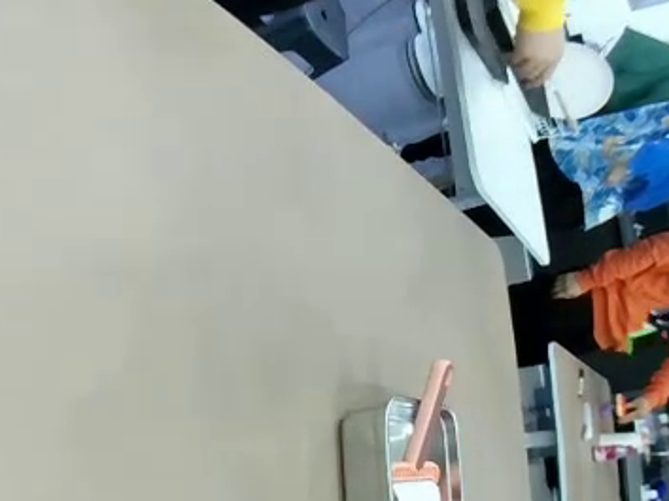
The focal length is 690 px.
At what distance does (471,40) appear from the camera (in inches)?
59.78

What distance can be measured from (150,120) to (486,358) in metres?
0.73

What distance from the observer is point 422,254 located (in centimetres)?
90.8

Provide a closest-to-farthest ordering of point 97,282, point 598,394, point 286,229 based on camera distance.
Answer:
1. point 97,282
2. point 286,229
3. point 598,394

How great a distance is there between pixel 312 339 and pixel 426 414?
13.6cm

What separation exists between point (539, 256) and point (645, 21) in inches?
119.20

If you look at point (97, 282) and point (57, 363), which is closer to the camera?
point (57, 363)

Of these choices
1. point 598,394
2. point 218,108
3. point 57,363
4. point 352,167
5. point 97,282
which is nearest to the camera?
point 57,363

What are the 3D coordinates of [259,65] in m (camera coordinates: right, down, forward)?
(-0.072, -0.183, 0.656)

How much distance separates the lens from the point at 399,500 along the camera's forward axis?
604 mm

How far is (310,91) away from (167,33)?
0.744 feet

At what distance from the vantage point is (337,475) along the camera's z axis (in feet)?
1.97

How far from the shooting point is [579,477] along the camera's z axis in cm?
207.9

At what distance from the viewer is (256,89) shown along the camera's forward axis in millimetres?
639

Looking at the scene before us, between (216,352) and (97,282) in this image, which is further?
(216,352)

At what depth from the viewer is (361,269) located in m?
0.74

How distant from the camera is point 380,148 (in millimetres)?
872

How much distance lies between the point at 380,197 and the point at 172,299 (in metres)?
0.41

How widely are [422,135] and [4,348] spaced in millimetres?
3353

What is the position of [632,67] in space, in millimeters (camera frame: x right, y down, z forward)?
(1099, -709, 2346)

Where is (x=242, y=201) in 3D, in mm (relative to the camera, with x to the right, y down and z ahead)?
(-77, -42, 577)

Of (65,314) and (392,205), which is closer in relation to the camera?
(65,314)

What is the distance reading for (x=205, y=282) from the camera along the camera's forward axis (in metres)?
0.51
